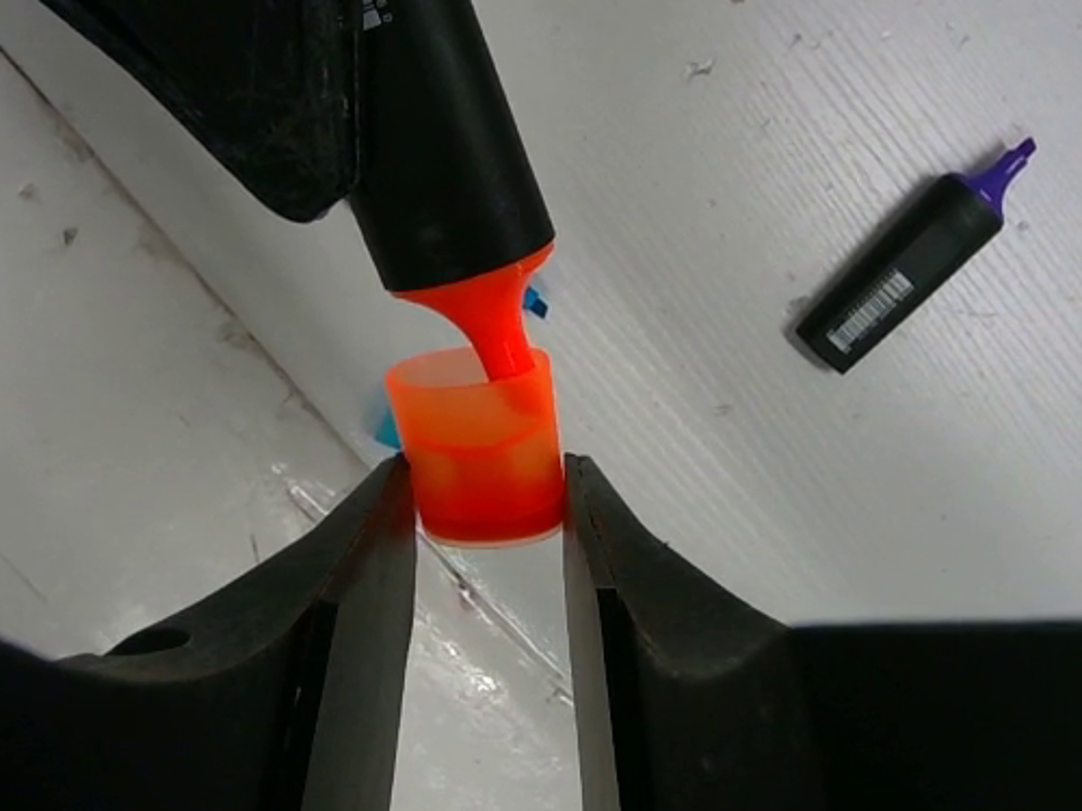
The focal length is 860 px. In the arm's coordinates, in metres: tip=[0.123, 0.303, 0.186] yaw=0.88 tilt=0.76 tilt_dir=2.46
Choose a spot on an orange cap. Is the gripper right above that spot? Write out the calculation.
Orange cap: at (481, 440)
Going straight down, the gripper lands at: (491, 475)
Gap right in the image ≈ 0.000 m
Gap up in the image ≈ 0.010 m
Image right, in the arm's axes = (cos(yaw), sin(yaw)) = (cos(0.88), sin(0.88)) = (0.637, 0.771)
Image up, in the arm's axes = (-sin(yaw), cos(yaw)) = (-0.771, 0.637)
Move = gap right × image right + gap up × image up = 0.000 × (0.637, 0.771) + 0.010 × (-0.771, 0.637) = (-0.008, 0.006) m
Goal = tip + move = (0.123, 0.303) + (-0.008, 0.006) = (0.115, 0.309) m
Distance to move = √((-0.008)² + 0.006²) = 0.010 m
Lined up (within 0.02 m)? 0.010 < 0.02, so yes
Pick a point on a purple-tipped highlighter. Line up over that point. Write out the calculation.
Purple-tipped highlighter: at (953, 219)
Going straight down, the gripper lands at: (491, 475)
Gap right in the image ≈ 0.149 m
Gap up in the image ≈ 0.052 m
Image right, in the arm's axes = (cos(yaw), sin(yaw)) = (cos(0.88), sin(0.88)) = (0.637, 0.771)
Image up, in the arm's axes = (-sin(yaw), cos(yaw)) = (-0.771, 0.637)
Move = gap right × image right + gap up × image up = 0.149 × (0.637, 0.771) + 0.052 × (-0.771, 0.637) = (0.055, 0.148) m
Goal = tip + move = (0.123, 0.303) + (0.055, 0.148) = (0.178, 0.451) m
Distance to move = √(0.055² + 0.148²) = 0.158 m
Lined up to begin with (within 0.02 m)? 0.158 ≥ 0.02, so no
